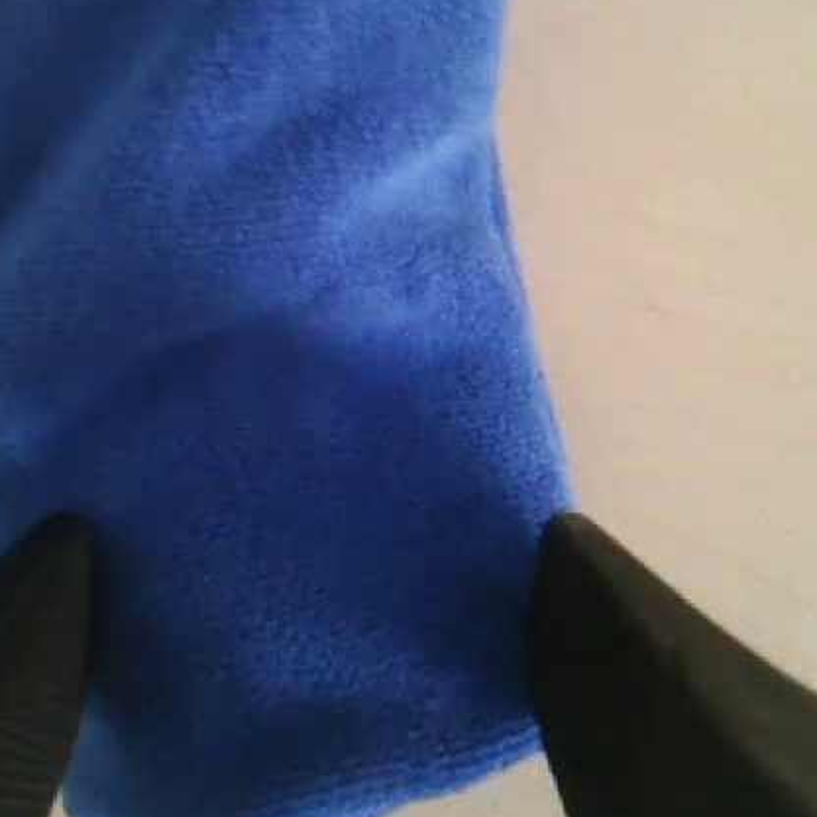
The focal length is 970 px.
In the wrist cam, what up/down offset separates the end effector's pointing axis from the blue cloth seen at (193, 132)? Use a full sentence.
From the hand camera's perspective, the blue cloth seen at (193, 132) is offset from the gripper centerline by 5.3 centimetres up.
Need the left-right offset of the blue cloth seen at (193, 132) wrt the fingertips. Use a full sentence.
The arm's lateral step to align the jaws with the blue cloth seen at (193, 132) is 1.5 centimetres left.
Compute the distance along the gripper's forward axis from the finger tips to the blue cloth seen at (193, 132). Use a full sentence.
The approach depth from the fingertips to the blue cloth seen at (193, 132) is about 1.4 centimetres.
